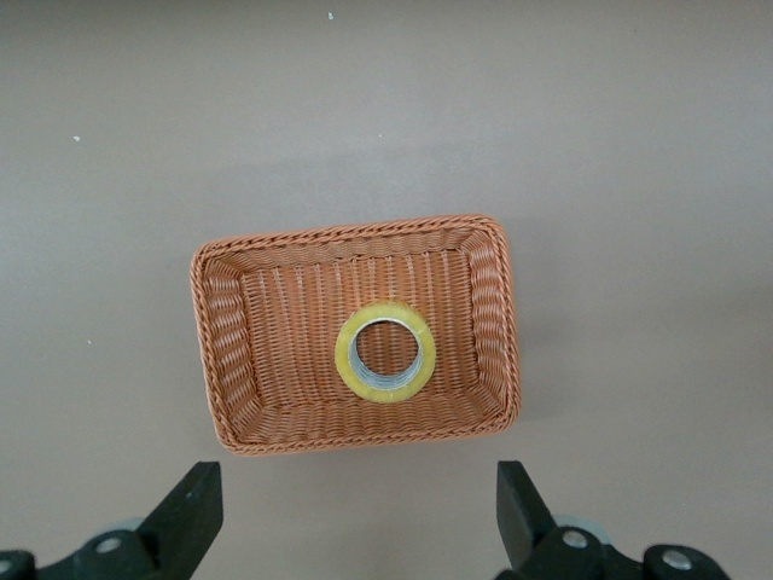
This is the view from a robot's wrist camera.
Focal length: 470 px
<question>How far is the fingertip position from the brown basket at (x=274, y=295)? A rough figure will do.</question>
<answer>My estimate: 42 cm.</answer>
<question>How far is the fingertip position from the tape? A rough figure will do.</question>
<answer>My estimate: 36 cm.</answer>
